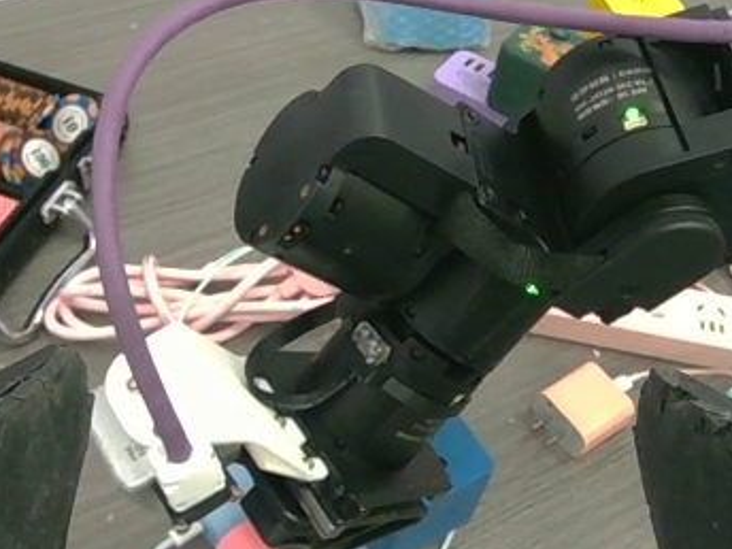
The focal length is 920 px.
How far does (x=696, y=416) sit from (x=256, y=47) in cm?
69.6

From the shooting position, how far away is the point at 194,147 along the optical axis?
0.689 m

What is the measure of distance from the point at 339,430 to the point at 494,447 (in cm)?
22.2

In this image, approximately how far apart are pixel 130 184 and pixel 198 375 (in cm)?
38.5

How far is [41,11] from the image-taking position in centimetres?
77.6

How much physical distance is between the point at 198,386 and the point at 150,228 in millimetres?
353

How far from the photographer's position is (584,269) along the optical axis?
0.289 m

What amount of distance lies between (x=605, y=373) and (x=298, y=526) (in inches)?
12.27

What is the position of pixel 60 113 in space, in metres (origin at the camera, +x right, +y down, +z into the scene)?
(-0.216, -0.114, 0.653)

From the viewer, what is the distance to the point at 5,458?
0.114m

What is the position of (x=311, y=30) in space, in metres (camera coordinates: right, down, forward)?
(-0.046, -0.210, 0.791)

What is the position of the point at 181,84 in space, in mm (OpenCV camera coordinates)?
(-146, -152, 734)

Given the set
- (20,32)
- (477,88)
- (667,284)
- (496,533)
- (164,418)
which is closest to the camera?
(164,418)

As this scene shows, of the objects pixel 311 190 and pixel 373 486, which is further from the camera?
pixel 373 486

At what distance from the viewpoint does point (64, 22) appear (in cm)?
77.1

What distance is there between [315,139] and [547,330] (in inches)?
13.63

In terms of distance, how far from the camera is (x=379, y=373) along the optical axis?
33.6 centimetres

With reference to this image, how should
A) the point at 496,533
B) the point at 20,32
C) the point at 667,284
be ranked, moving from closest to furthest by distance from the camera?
the point at 667,284
the point at 496,533
the point at 20,32

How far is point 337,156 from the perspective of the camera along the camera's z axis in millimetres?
276

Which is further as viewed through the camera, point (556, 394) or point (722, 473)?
point (556, 394)

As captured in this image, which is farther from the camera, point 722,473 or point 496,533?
point 496,533

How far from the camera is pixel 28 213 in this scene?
0.587 metres

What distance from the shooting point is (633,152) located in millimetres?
272
